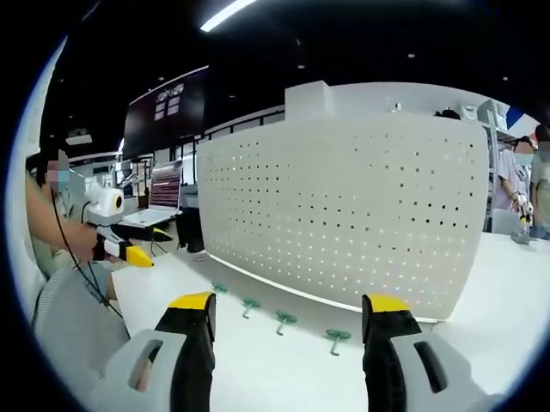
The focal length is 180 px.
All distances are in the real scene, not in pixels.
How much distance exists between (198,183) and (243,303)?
1.285 ft

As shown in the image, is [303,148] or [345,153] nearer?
[345,153]

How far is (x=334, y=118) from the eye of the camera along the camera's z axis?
274mm

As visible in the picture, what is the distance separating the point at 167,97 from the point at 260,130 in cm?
65.0

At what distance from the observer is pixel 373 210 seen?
271 mm

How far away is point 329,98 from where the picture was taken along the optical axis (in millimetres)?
2473

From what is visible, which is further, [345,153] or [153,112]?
[153,112]

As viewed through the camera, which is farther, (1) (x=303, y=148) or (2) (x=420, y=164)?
(1) (x=303, y=148)

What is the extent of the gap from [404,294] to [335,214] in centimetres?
20.6

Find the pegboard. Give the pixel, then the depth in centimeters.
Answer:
(343, 206), 29.8 centimeters

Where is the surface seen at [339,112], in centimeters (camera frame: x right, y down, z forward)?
(86.2, -154.8, 248.6)

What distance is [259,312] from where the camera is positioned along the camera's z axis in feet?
1.065

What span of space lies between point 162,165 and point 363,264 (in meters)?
1.003

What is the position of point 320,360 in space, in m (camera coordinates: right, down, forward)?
(0.054, 0.231, 0.207)

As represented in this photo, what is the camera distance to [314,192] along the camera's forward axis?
323 millimetres

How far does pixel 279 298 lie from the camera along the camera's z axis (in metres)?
0.372

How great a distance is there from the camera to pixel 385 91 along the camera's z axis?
1996 millimetres

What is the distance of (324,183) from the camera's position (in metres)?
0.309
